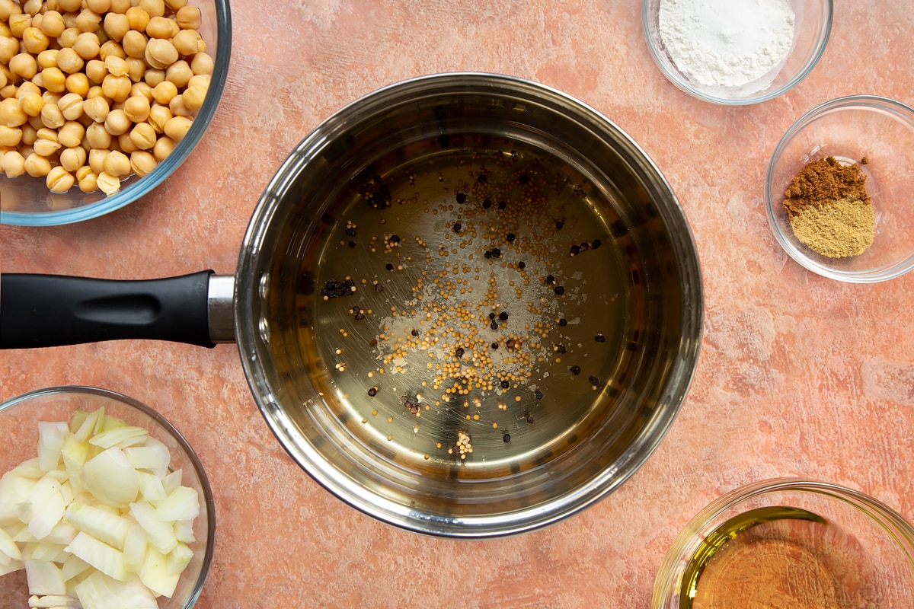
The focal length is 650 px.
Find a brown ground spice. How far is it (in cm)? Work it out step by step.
Location: (824, 186)
Opposite edges: (784, 196), (864, 175)
Span in the image = sqrt((864 - 784)^2 + (196 - 175)^2) = 83 px
Physical span ≈ 3.5 cm
Depth = focal length * physical span / span in the image = 650 * 3.5 / 83 = 27.4 cm
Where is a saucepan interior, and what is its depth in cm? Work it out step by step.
Location: (429, 253)
Opposite edges: (264, 198), (673, 413)
Span in the image = sqrt((673 - 264)^2 + (413 - 198)^2) = 462 px
Physical span ≈ 19.6 cm
Depth = focal length * physical span / span in the image = 650 * 19.6 / 462 = 27.6 cm
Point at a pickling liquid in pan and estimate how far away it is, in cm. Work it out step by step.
Location: (471, 307)
Opposite edges: (305, 354), (636, 261)
Span in the image = sqrt((636 - 305)^2 + (354 - 261)^2) = 344 px
Physical span ≈ 14.7 cm
Depth = focal length * physical span / span in the image = 650 * 14.7 / 344 = 27.8 cm
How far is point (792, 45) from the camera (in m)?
0.281
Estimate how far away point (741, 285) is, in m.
0.277
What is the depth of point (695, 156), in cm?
27.5
